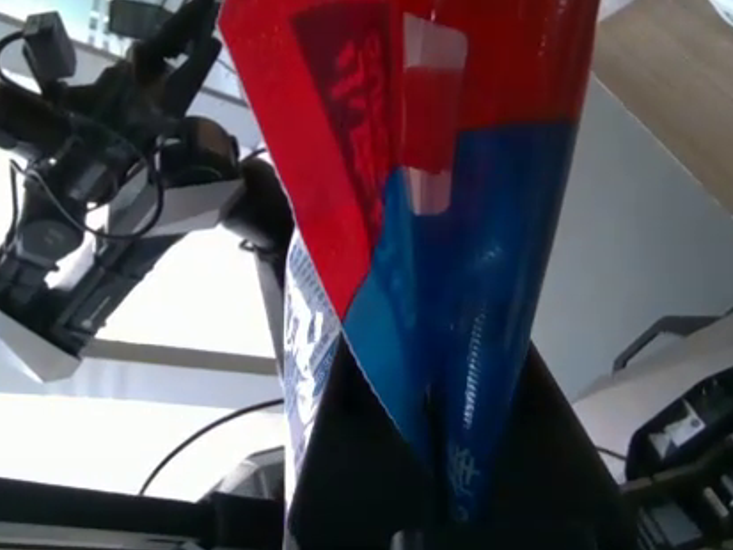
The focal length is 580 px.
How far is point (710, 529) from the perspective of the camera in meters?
0.905

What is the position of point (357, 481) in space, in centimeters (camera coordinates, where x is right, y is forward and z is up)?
(-0.1, 7.1, -2.5)

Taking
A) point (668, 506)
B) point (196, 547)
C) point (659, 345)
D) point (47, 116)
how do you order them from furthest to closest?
point (659, 345) > point (668, 506) > point (47, 116) > point (196, 547)

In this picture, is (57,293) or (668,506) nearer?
(57,293)

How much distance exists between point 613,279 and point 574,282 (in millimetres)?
108

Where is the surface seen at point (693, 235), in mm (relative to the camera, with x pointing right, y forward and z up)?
(677, 1188, 83)

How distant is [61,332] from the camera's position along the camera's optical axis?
27.03 inches

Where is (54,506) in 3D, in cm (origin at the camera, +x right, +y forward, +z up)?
(-18.6, 34.2, -13.8)

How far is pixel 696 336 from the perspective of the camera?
1070 mm

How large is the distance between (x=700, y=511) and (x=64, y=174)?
1.033 metres

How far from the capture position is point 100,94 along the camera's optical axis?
52.7 cm

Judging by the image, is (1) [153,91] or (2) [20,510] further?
(1) [153,91]

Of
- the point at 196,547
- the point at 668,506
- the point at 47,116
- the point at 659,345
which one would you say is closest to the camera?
the point at 196,547

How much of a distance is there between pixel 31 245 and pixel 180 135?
0.658 feet

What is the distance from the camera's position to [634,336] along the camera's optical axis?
124.2cm

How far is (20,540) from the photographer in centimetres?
33.2

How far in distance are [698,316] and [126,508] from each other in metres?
1.072

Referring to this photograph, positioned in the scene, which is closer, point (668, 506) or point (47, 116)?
point (47, 116)

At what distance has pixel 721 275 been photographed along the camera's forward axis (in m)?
1.125

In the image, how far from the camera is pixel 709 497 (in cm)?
94.7

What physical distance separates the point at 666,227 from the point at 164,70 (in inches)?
43.03

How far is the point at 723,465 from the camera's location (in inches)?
38.12

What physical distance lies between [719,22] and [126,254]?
0.600 metres
